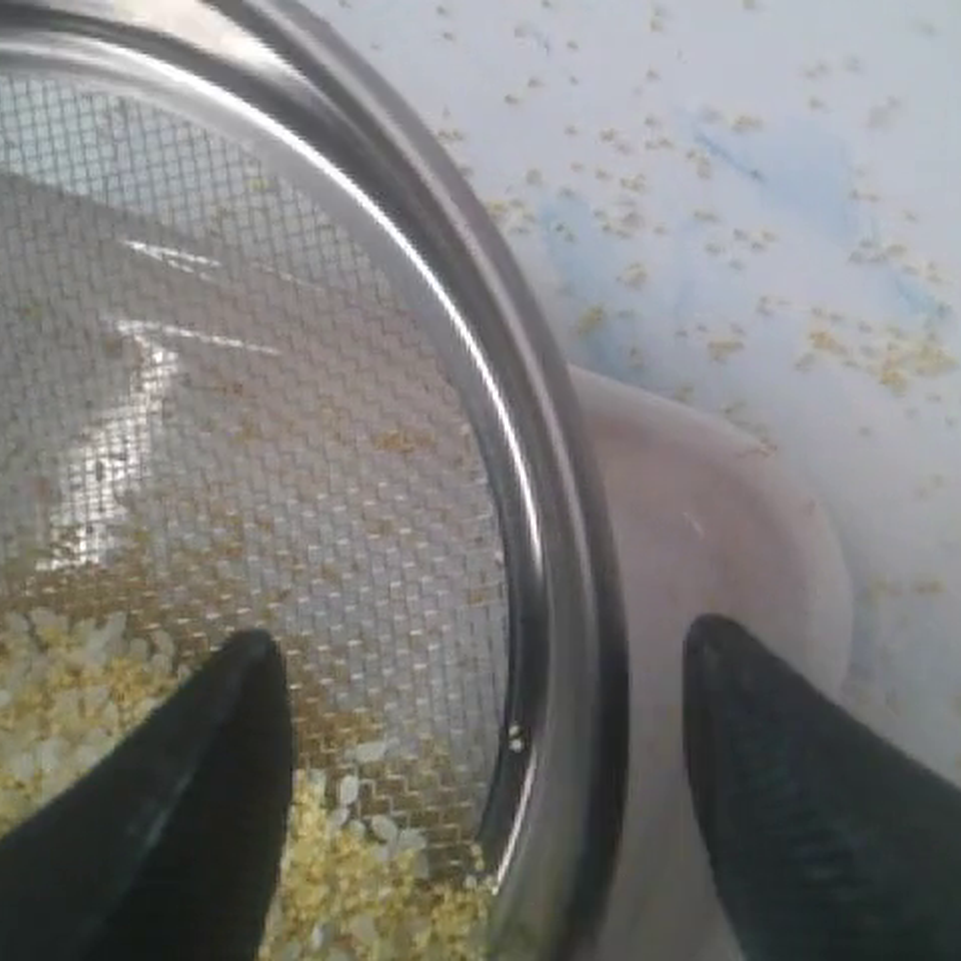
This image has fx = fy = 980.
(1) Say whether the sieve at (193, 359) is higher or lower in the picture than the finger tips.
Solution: higher
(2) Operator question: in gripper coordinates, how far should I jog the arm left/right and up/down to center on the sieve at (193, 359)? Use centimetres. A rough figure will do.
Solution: 5 centimetres left and 3 centimetres up
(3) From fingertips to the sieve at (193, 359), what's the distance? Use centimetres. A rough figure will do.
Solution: 8 centimetres
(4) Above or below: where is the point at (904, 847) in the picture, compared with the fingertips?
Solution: below
